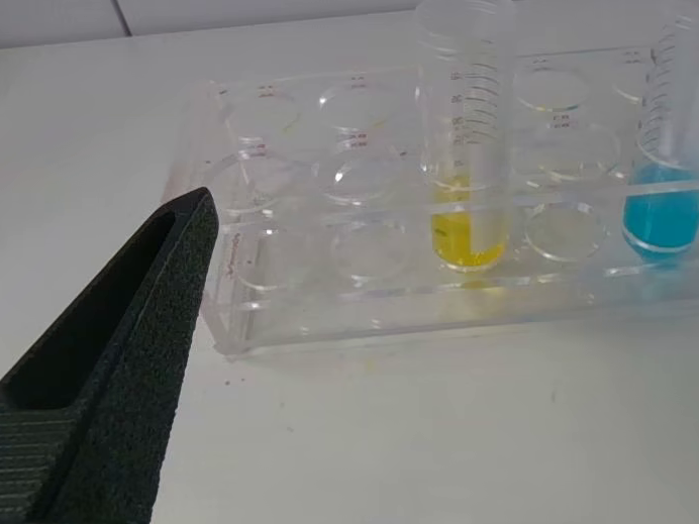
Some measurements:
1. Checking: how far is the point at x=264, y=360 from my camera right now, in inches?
around 10.6 inches
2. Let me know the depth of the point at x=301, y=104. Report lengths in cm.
around 37.7 centimetres
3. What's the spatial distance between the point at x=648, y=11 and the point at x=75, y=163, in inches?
around 14.3 inches
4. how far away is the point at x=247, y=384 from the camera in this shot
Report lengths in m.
around 0.265 metres
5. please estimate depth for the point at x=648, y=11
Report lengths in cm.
around 39.9 centimetres
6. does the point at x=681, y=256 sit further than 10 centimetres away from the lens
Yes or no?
yes
